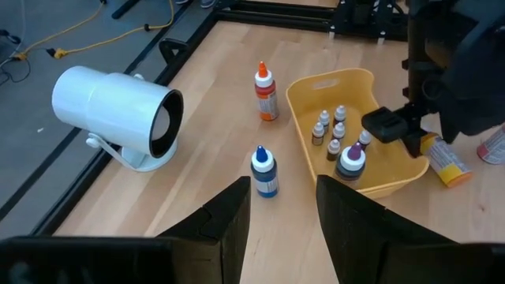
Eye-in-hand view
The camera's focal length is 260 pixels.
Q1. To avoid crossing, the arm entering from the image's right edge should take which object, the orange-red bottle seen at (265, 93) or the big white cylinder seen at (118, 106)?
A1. the orange-red bottle

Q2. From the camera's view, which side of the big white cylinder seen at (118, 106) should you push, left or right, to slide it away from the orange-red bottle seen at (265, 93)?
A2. right

